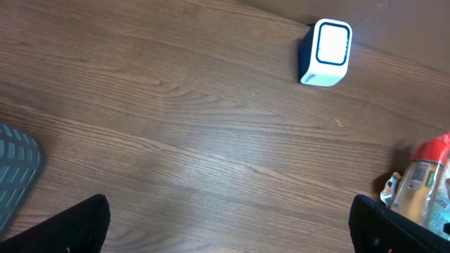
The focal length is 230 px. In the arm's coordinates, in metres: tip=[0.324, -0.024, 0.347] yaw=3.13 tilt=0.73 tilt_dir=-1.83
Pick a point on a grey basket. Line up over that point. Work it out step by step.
Grey basket: at (22, 161)
Spot straight below the gripper: (185, 188)
Error right in the picture: about -0.240 m
Error up in the picture: about 0.037 m
Picture right, in the arm's axes = (cos(yaw), sin(yaw)) = (cos(3.13), sin(3.13)) = (-1.000, 0.012)
Picture up, in the arm's axes = (-sin(yaw), cos(yaw)) = (-0.012, -1.000)
Move = error right * picture right + error up * picture up = -0.240 * (-1.000, 0.012) + 0.037 * (-0.012, -1.000) = (0.240, -0.040) m
Target = tip + move = (0.324, -0.024) + (0.240, -0.040) = (0.564, -0.064) m
Length of the move = sqrt(0.240^2 + (-0.040)^2) = 0.243 m
Lined up to begin with (within 0.02 m)? 0.243 >= 0.02, so no
